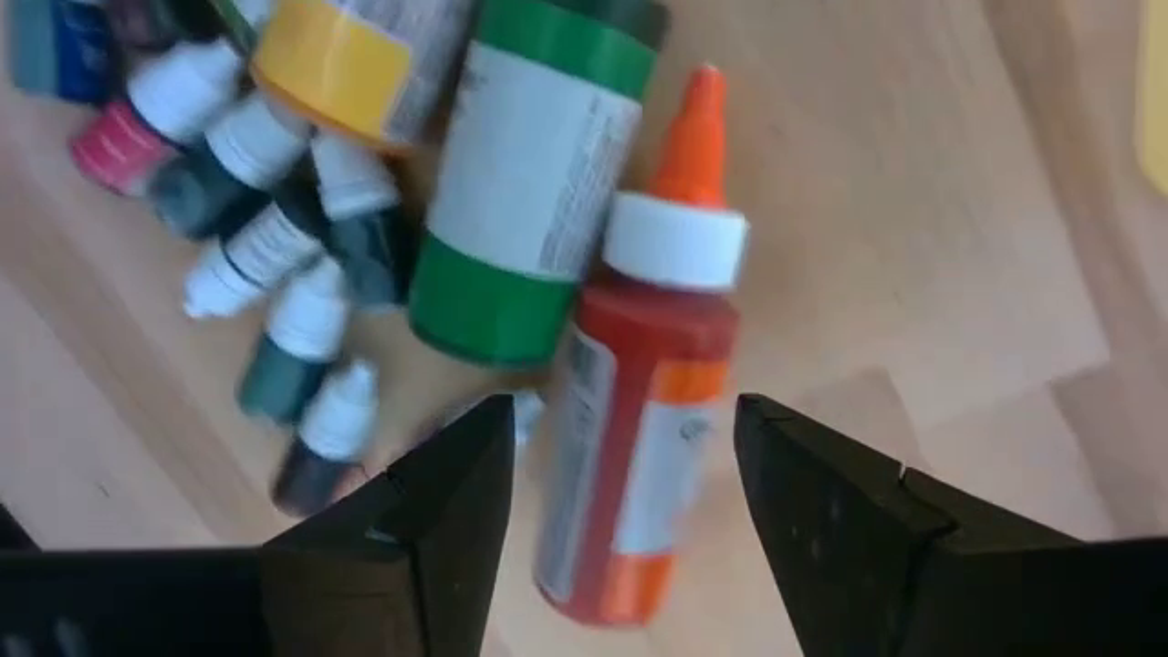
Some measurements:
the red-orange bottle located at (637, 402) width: 32 mm
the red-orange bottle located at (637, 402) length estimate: 119 mm
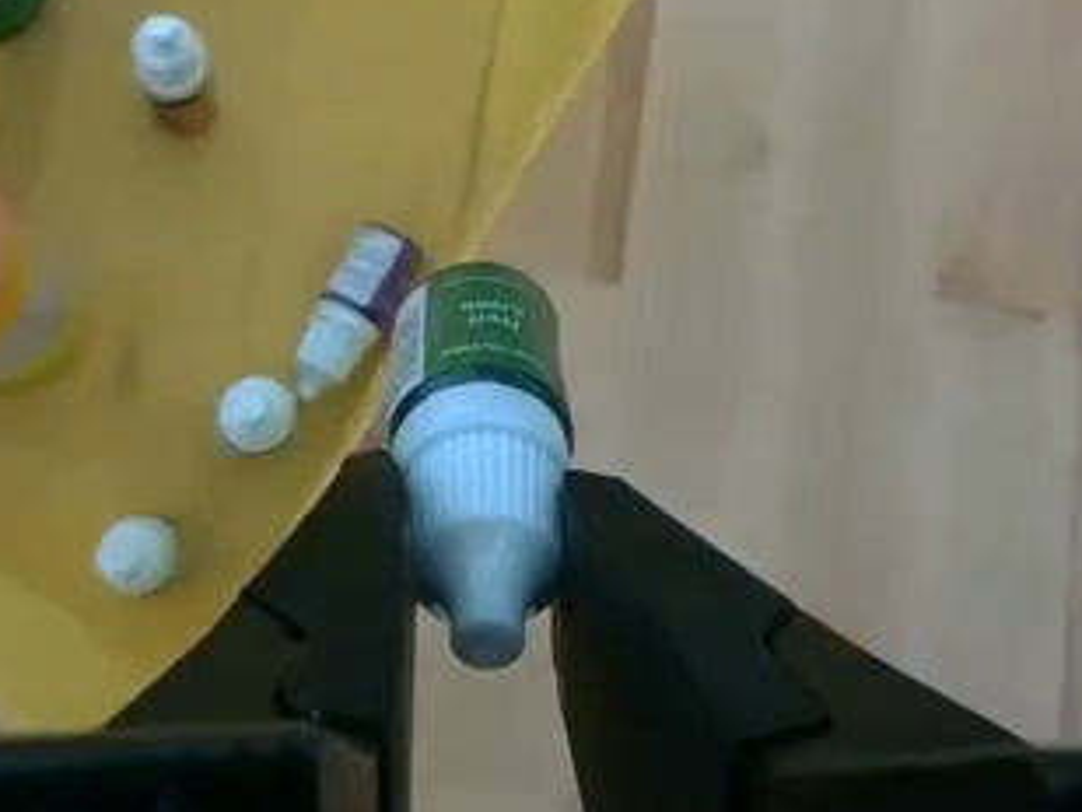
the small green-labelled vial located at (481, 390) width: 16 mm
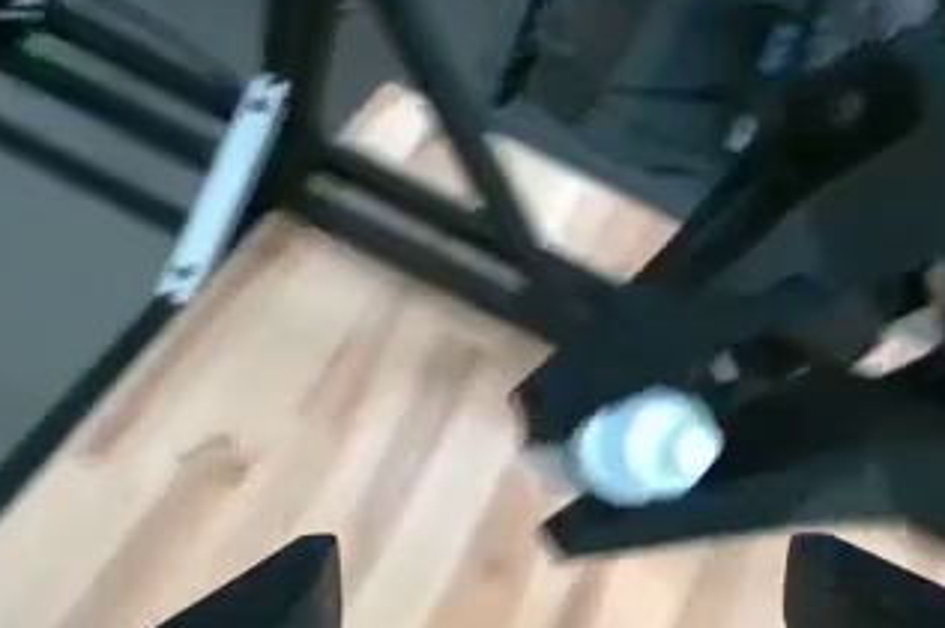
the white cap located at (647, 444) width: 16 mm
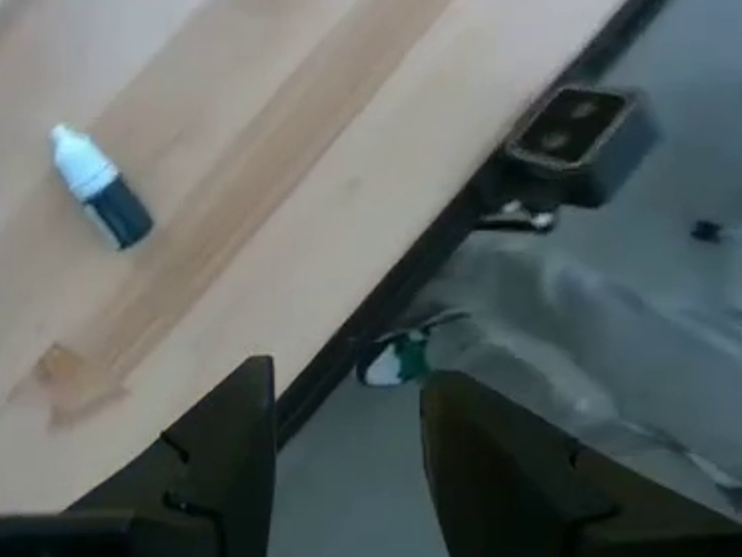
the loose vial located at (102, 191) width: 18 mm
